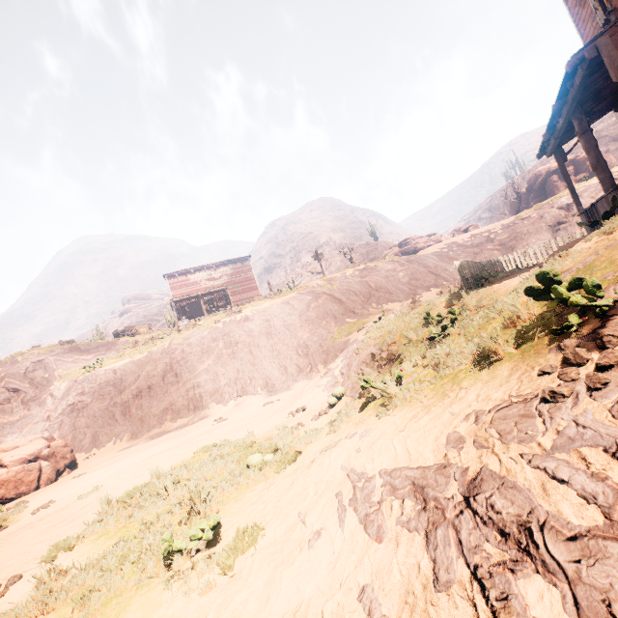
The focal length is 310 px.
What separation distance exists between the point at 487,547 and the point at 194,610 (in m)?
2.89

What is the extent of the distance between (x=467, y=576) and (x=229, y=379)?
1720cm

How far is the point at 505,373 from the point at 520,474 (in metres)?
1.38

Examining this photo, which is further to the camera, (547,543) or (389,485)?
(389,485)

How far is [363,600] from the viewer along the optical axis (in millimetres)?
2414

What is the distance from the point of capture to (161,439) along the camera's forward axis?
13633mm

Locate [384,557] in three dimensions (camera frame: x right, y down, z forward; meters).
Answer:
(0.62, 2.04, 2.53)

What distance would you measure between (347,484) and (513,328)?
9.58 ft

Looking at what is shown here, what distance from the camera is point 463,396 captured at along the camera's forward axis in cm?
345

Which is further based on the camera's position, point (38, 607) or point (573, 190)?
point (573, 190)

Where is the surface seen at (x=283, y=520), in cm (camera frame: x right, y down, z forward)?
(-31, 258, 376)

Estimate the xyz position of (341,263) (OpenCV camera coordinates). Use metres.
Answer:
(5.32, -7.54, 50.81)

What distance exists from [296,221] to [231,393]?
223ft

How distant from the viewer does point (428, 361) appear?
5426 millimetres

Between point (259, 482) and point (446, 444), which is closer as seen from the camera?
point (446, 444)

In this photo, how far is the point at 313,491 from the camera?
12.7 ft

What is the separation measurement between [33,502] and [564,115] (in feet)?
64.6

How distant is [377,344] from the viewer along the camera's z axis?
8.75 m

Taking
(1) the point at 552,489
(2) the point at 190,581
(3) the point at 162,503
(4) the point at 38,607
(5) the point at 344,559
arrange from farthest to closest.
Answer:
(3) the point at 162,503, (4) the point at 38,607, (2) the point at 190,581, (5) the point at 344,559, (1) the point at 552,489

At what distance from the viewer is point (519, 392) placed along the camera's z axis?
112 inches

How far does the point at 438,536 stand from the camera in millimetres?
2256

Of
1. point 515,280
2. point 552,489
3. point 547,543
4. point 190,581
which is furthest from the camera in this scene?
point 515,280

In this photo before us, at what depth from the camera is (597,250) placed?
14.8 ft
